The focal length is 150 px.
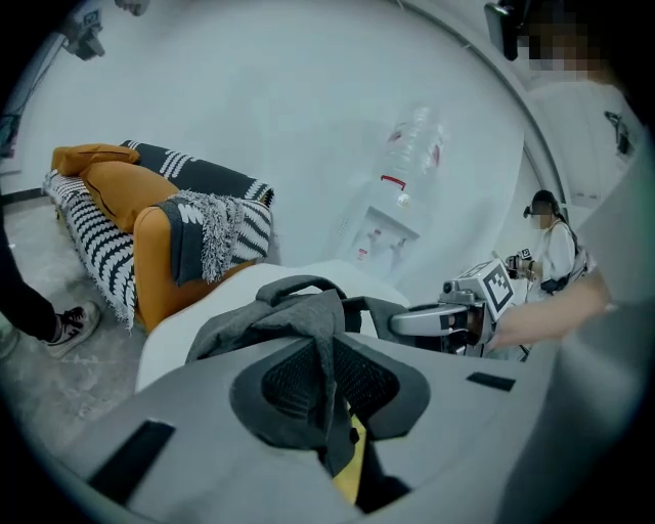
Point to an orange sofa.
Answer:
(143,221)

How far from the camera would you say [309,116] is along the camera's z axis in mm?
673

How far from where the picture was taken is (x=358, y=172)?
774 mm

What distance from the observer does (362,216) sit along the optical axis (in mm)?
542

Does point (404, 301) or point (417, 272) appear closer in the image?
point (404, 301)

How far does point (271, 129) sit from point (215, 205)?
2.302 feet

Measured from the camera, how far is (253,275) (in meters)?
0.37

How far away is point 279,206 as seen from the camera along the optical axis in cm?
83.3

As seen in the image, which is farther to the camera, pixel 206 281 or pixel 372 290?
pixel 372 290

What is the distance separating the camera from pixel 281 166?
764mm

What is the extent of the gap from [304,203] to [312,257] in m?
0.32

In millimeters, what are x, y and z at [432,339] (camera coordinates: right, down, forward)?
(161, 124, 189)

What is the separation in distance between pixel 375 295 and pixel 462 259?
3.218 ft

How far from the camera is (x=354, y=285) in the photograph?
1.593ft

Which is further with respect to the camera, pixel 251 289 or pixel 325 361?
pixel 251 289

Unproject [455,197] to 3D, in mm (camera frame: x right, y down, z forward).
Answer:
(866, -402, 803)

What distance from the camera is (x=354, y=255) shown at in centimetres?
60.9

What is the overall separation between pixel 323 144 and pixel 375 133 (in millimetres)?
297
